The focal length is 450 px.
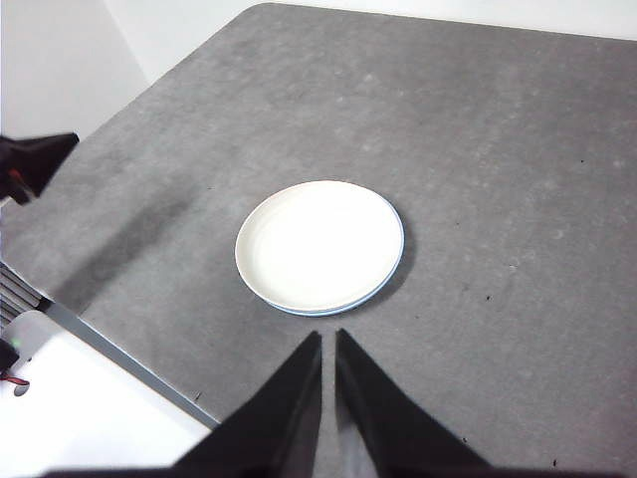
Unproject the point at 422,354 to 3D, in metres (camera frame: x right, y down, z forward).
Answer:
(0.098, 0.120, 0.462)

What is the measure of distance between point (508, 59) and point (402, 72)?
167 millimetres

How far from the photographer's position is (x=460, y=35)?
79.1 cm

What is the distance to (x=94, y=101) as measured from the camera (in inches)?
56.51

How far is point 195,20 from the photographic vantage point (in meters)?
1.19

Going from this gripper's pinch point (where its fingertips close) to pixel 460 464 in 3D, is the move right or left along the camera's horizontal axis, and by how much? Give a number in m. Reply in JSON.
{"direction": "right", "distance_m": 0.019}

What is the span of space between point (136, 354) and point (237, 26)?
2.459 feet

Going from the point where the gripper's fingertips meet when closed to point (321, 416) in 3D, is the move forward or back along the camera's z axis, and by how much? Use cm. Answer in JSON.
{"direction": "forward", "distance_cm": 32.3}

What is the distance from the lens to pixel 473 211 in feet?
1.83

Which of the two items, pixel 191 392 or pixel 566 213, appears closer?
pixel 191 392

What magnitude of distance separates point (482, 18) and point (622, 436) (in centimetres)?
69.3

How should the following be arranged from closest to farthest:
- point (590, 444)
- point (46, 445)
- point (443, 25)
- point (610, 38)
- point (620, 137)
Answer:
point (590, 444)
point (46, 445)
point (620, 137)
point (610, 38)
point (443, 25)

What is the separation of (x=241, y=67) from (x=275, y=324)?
1.865 ft

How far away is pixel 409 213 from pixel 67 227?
20.39 inches

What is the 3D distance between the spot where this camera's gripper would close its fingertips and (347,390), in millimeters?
30

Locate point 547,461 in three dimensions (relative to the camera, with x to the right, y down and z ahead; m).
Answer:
(0.189, 0.192, 0.385)

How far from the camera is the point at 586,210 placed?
1.725 ft

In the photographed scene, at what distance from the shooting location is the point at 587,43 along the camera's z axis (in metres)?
0.71

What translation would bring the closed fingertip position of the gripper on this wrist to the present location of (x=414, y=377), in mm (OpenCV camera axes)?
(87, 111, 326)

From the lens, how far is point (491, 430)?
0.41m

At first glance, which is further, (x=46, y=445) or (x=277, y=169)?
(x=277, y=169)

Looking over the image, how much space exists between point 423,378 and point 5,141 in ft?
1.61

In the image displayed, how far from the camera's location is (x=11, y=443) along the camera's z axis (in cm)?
49.3

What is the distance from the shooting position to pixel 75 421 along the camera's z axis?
494mm

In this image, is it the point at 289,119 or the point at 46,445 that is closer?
the point at 46,445

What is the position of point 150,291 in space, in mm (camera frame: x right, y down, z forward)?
(-229, 70, 586)

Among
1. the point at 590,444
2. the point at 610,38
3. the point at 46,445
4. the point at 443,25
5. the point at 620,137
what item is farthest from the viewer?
the point at 443,25
